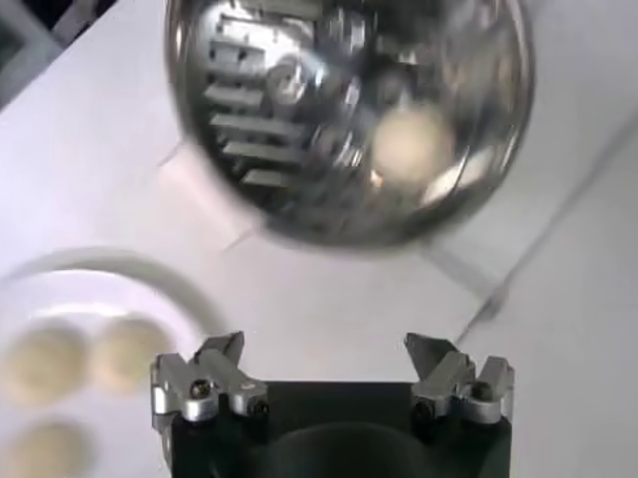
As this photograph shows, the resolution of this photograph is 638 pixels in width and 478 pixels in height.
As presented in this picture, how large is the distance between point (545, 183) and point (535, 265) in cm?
11.7

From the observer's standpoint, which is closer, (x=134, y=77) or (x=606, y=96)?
(x=134, y=77)

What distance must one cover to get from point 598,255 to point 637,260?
0.061m

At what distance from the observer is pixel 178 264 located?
48.8 centimetres

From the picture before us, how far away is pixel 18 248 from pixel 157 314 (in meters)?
0.165

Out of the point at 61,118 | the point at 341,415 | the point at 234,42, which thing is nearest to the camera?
the point at 341,415

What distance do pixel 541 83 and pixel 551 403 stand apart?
1.460 ft

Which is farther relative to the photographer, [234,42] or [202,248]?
[202,248]

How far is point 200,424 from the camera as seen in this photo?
0.139 meters

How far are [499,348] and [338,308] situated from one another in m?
0.232

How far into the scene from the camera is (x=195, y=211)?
0.492 metres

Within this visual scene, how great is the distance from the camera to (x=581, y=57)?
2.003ft

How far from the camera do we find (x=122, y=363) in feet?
1.539

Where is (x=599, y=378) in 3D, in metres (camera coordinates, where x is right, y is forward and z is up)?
(0.397, 0.609, -0.198)

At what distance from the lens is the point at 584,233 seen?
0.600 metres

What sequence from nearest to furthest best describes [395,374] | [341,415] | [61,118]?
[341,415]
[61,118]
[395,374]

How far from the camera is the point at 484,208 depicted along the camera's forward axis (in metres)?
0.576

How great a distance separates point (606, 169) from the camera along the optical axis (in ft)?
1.975

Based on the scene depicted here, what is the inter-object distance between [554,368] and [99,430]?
59.1cm

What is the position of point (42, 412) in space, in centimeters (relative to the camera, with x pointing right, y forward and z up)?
(-30.4, 45.2, -19.0)

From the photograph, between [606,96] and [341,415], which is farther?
[606,96]

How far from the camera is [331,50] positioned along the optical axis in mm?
389

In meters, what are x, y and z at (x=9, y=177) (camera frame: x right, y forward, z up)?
(-0.337, 0.450, 0.067)
